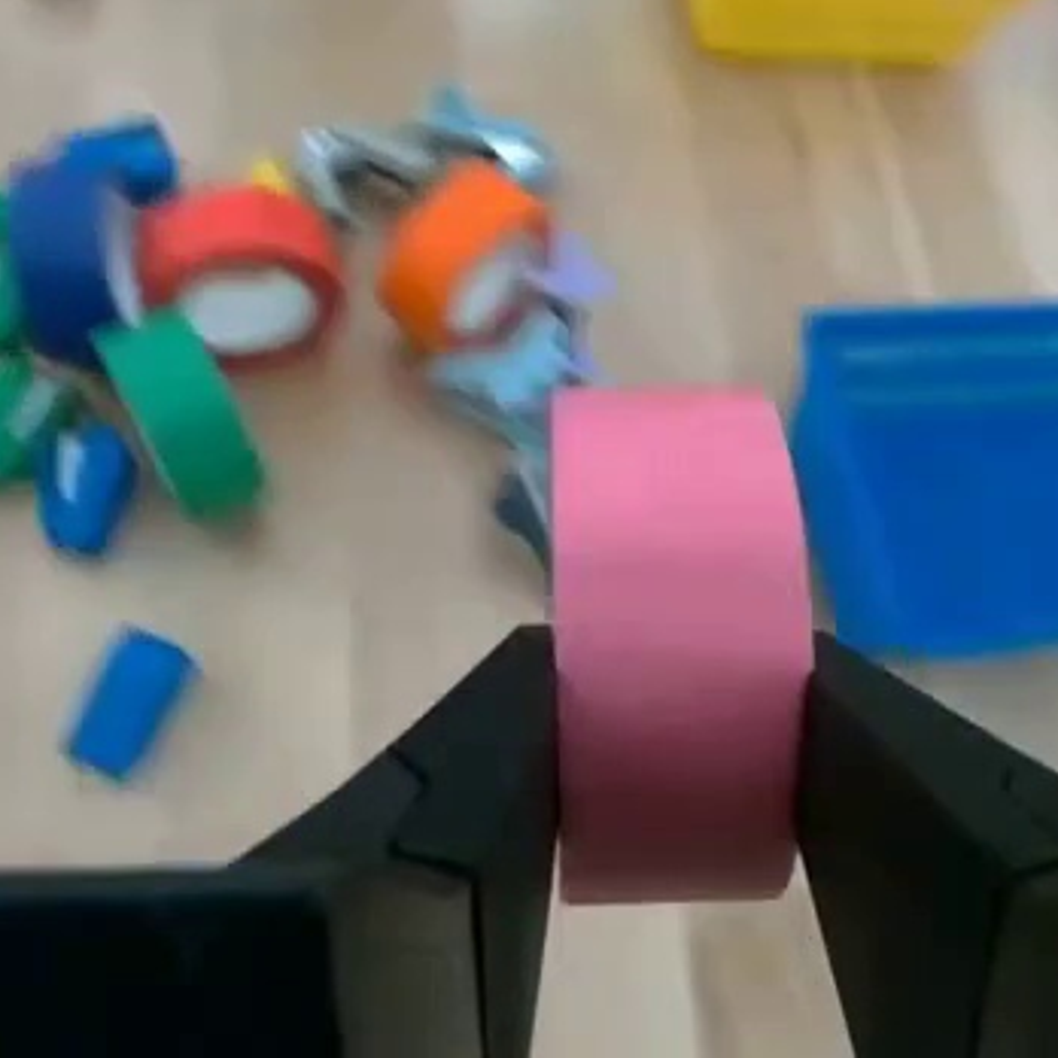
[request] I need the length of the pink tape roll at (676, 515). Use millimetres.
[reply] Around 54 millimetres
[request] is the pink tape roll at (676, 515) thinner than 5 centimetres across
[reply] Yes
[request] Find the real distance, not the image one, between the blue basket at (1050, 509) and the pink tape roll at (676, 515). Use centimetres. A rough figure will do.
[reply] Around 31 centimetres
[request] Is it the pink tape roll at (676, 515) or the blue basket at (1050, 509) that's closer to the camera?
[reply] The pink tape roll
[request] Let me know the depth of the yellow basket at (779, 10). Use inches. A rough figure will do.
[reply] Around 16 inches
